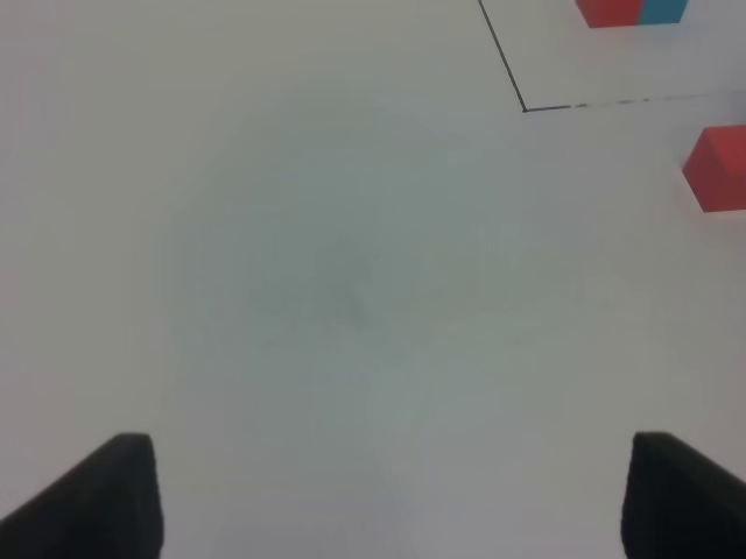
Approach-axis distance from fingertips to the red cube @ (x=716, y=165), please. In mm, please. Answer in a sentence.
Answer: The axial distance from the jaws to the red cube @ (x=716, y=165) is 347 mm.
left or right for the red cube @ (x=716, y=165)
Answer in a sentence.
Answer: To line up with the red cube @ (x=716, y=165), the gripper must shift right.
